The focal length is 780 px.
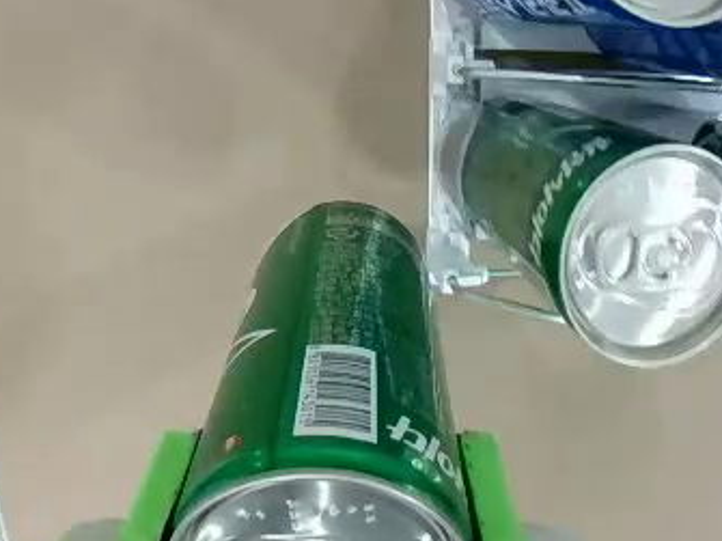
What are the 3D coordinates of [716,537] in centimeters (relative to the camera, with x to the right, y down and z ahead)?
(19.5, 14.5, 37.5)

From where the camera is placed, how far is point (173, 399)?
0.324m

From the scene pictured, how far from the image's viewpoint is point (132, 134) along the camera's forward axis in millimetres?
289

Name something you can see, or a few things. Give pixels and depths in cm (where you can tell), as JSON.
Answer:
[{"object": "green can", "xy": [335, 434], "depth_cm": 10.9}, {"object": "dispenser", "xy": [442, 182]}]

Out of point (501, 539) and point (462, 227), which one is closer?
point (501, 539)

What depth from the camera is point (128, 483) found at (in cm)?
33.6

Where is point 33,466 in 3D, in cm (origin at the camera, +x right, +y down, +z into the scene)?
(-15.0, 9.2, 32.9)

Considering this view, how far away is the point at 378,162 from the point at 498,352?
9.8 cm

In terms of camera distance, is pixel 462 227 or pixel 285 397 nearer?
pixel 285 397

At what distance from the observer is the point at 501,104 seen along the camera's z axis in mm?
266

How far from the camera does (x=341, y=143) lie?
29.7 centimetres

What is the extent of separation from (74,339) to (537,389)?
0.203 m

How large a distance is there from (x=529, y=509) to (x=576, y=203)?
0.233 meters

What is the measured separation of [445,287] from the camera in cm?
31.1

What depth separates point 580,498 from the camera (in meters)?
0.357

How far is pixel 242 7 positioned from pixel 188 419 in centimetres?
17.4

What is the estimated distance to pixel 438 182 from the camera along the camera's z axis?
11.67 inches

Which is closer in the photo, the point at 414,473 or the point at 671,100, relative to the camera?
the point at 414,473
